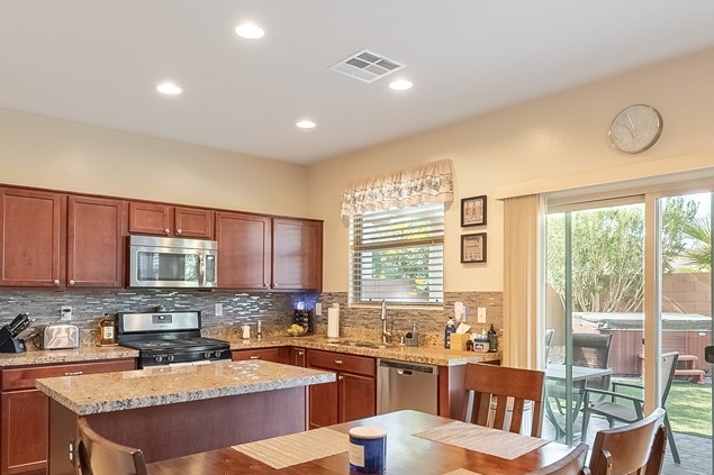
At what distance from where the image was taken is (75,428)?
201cm

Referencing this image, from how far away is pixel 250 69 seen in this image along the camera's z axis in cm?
337

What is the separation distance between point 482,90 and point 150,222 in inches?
115

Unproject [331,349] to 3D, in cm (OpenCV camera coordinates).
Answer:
(-23, 101, 445)

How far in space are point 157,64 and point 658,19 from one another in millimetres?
2785

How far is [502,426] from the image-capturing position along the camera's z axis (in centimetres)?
234

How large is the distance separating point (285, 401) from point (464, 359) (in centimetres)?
158

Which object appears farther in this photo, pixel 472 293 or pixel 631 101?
pixel 472 293

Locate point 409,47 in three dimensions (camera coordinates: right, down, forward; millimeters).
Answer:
(296, -1059, 3094)

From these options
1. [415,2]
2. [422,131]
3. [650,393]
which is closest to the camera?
[415,2]

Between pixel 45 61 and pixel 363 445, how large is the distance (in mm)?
3053

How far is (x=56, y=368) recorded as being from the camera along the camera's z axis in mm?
3560

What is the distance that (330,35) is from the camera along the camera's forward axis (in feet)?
9.66

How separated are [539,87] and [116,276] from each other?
3535mm

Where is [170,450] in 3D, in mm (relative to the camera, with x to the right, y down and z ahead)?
(-831, 954, 2174)

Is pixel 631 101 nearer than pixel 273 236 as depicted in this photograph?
Yes

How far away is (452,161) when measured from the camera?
14.5 ft

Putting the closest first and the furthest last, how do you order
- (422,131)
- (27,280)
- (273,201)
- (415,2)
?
(415,2), (27,280), (422,131), (273,201)

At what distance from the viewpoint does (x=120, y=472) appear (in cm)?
99

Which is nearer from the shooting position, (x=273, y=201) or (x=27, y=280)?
(x=27, y=280)

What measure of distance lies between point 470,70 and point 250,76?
4.63ft

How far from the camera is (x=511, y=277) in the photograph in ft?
12.5

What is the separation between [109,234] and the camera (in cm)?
423
